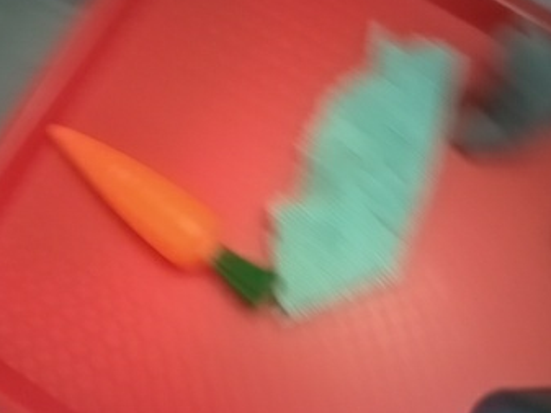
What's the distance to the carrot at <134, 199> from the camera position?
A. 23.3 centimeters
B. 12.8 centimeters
A
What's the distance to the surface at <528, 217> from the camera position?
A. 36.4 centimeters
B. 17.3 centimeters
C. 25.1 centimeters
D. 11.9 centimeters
C
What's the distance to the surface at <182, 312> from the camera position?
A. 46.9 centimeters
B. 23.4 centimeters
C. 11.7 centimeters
B
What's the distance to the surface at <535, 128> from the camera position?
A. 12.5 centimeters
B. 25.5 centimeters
B
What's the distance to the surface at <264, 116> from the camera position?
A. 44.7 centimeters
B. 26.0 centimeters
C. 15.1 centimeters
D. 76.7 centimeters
B
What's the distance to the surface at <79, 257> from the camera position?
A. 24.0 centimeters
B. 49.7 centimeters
A
